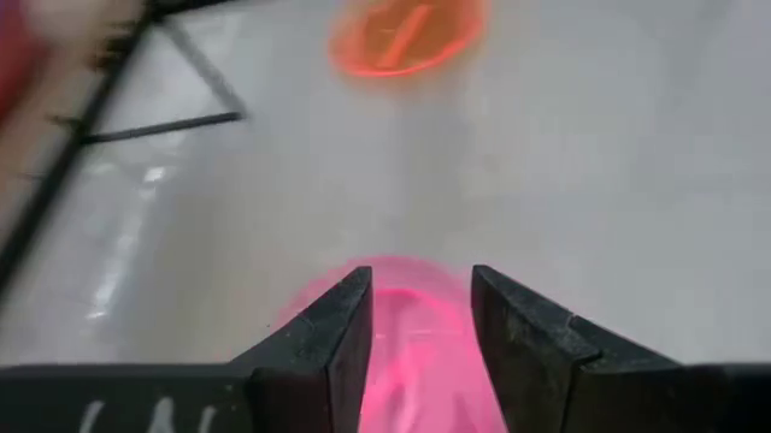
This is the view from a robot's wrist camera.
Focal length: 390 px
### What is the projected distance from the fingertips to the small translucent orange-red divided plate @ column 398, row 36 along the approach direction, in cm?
Looks like 32.1 centimeters.

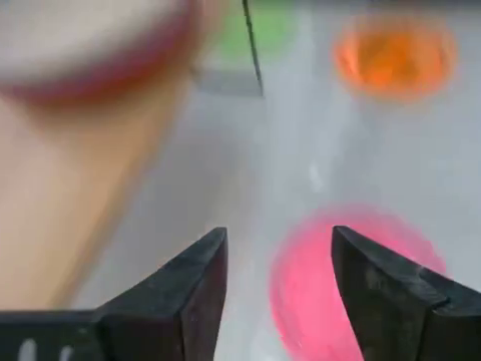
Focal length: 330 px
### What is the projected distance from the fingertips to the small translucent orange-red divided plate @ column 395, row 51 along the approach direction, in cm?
Looks like 38.3 centimeters.

